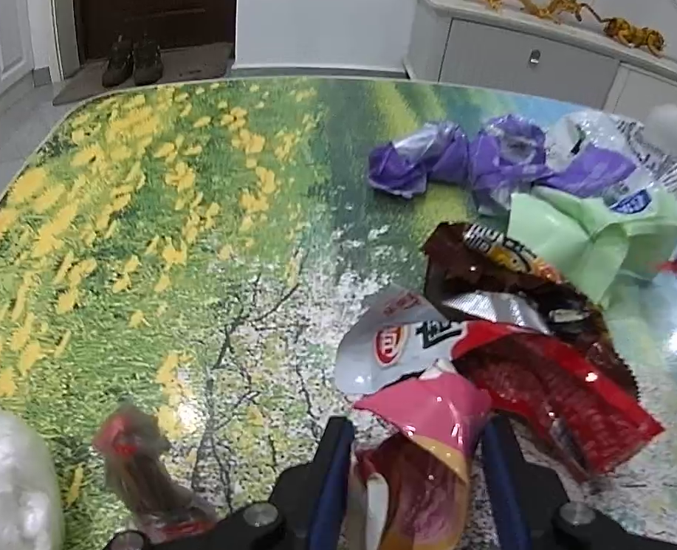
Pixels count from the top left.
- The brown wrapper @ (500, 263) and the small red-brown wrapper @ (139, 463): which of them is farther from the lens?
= brown wrapper
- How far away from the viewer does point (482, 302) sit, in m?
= 0.159
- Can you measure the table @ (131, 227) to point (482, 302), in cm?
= 18.4
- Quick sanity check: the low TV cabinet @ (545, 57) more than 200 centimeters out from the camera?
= No.
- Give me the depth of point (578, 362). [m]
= 0.128
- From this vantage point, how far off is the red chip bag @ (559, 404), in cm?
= 13.6
